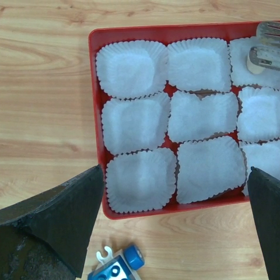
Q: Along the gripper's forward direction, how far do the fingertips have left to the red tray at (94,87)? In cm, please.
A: 14.2cm
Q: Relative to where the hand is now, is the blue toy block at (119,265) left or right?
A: left
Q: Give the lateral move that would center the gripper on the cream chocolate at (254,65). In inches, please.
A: right: 3.9in
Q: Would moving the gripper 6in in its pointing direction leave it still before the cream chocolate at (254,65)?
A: yes
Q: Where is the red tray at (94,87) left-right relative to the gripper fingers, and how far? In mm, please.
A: left: 91mm
